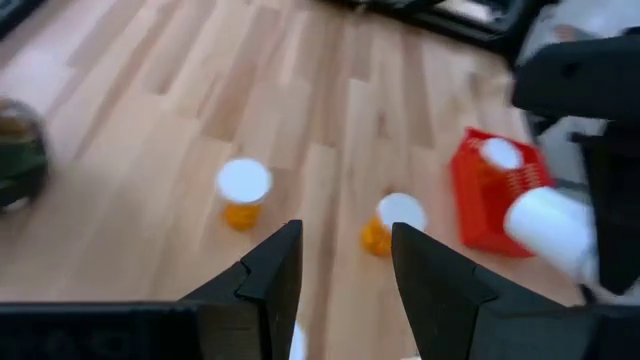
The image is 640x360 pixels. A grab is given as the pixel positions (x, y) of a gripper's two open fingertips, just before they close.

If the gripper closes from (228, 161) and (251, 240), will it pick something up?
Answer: Yes

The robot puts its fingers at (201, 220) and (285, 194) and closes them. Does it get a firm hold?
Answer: Yes

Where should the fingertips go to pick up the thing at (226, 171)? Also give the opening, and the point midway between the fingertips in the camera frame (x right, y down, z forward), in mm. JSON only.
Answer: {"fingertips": [[204, 193], [277, 202]], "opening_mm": 66, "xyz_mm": [-74, 14, 300]}

